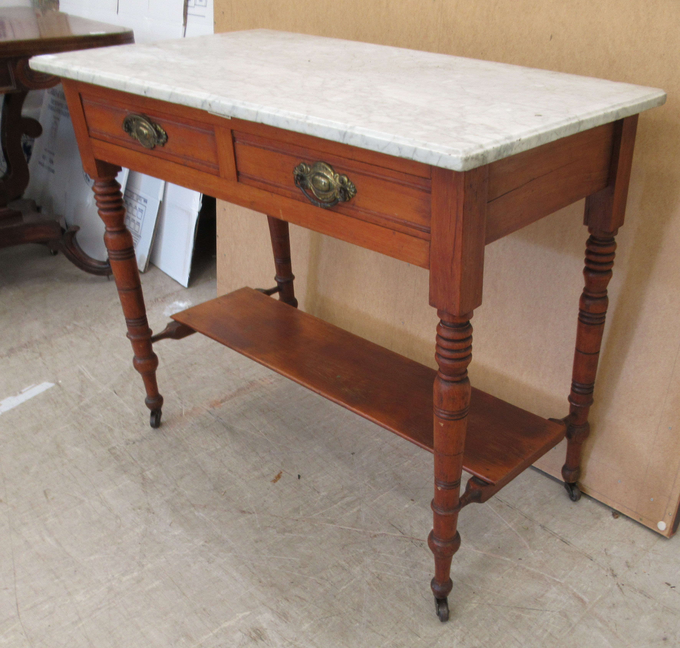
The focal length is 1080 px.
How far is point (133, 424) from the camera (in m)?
2.300
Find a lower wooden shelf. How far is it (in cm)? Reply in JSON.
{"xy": [371, 380], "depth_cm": 202.7}
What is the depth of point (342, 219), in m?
1.585
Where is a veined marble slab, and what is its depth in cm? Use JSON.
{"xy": [364, 92], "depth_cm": 163.7}
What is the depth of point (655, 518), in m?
1.951
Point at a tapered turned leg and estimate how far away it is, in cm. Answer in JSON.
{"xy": [449, 444], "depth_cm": 165.1}
